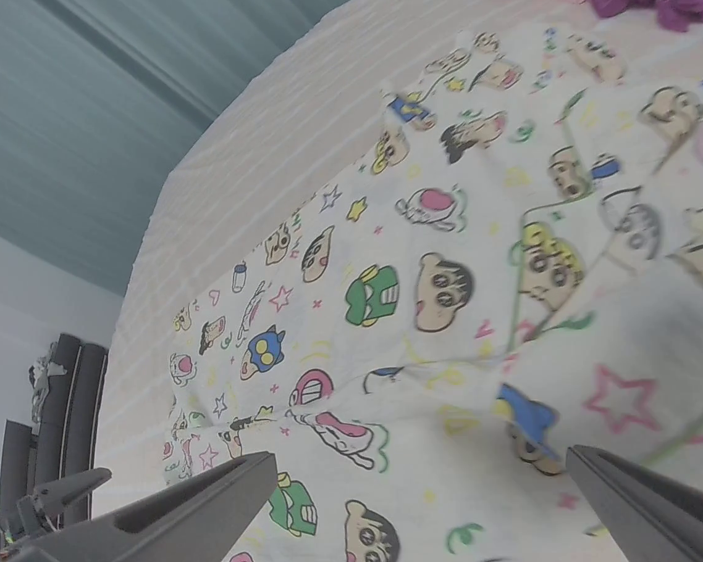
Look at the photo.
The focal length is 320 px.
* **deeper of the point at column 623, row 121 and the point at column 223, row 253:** The point at column 223, row 253.
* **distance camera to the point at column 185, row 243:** 626 millimeters.
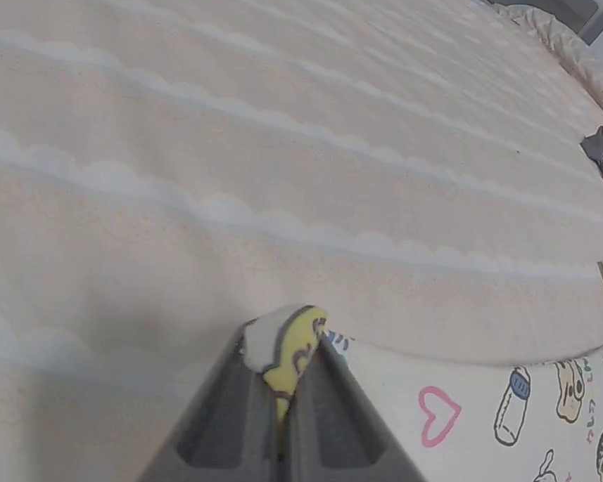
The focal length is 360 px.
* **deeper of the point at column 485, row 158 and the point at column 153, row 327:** The point at column 485, row 158.
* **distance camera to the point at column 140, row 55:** 193 millimeters.
